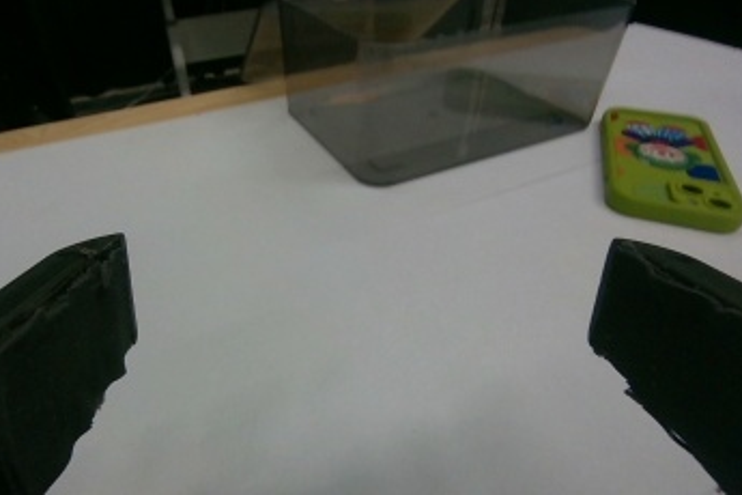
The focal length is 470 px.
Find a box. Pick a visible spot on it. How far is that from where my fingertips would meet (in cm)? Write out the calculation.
Where the fingertips would meet: at (358, 268), depth ≈ 11.4 cm
Box: at (446, 69), depth ≈ 29.6 cm
Forward = object depth − fingertip depth = 29.6 − 11.4 = 18.2 cm
Right of the fingertips ≈ 7.2 cm
Down from the fingertips ≈ -11.4 cm
Distance = √(forward² + right² + down²) = √(18.2² + 7.2² + (-11.4)²) = 22.7 cm
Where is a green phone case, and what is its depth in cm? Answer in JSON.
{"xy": [667, 177], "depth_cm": 31.5}
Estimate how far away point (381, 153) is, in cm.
31.7
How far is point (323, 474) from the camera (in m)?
0.180
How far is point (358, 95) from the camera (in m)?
0.300
